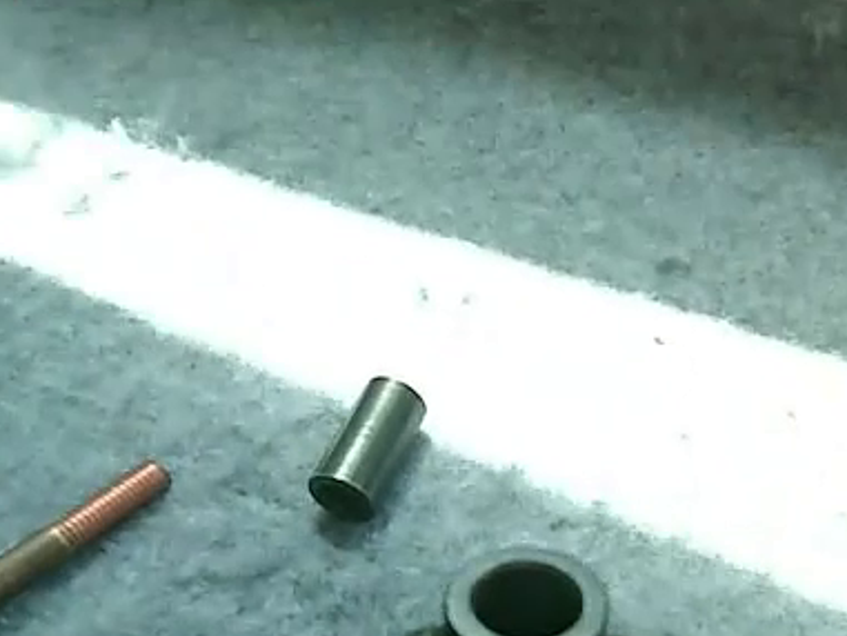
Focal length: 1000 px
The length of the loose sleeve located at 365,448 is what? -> 3.7 cm
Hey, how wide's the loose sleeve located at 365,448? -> 1.6 cm
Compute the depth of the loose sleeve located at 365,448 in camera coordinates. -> 24.6 cm
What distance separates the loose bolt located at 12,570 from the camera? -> 23.2 cm
